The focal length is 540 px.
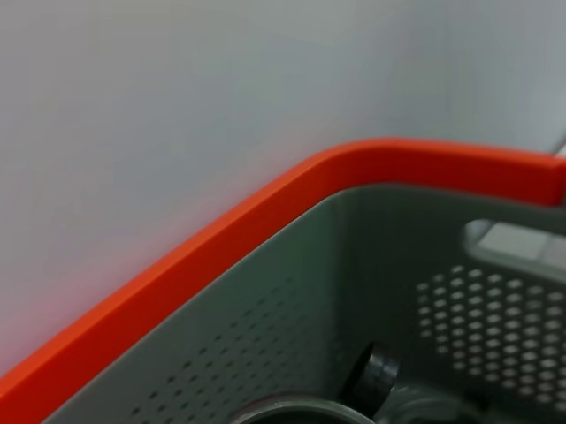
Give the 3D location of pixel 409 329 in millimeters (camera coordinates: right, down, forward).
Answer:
(83, 72, 340)

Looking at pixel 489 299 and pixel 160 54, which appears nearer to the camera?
pixel 160 54

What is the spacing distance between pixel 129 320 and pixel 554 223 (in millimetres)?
195

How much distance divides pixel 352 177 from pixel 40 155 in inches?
6.29

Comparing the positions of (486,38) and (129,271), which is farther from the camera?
(486,38)

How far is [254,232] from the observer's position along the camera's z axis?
26.7 cm

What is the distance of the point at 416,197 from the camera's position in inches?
11.30

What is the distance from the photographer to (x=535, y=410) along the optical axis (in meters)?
0.320

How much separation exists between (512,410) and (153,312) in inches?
9.03

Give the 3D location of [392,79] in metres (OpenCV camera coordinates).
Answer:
(0.072, -0.085, 0.340)

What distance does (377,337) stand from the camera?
348mm

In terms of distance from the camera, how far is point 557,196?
24.4 centimetres

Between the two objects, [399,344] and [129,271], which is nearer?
[129,271]

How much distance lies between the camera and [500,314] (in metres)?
0.301

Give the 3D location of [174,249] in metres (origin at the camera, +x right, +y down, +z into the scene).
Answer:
(-0.047, 0.016, 0.245)

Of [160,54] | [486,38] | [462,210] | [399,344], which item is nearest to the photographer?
[160,54]

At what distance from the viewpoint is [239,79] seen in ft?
0.824

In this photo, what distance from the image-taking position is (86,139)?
0.206 m

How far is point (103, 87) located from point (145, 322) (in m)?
0.099

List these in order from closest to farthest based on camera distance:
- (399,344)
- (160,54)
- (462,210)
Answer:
(160,54)
(462,210)
(399,344)

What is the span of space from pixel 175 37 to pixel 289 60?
69 millimetres

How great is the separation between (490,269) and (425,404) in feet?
0.348

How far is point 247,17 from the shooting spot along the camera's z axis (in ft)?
0.807
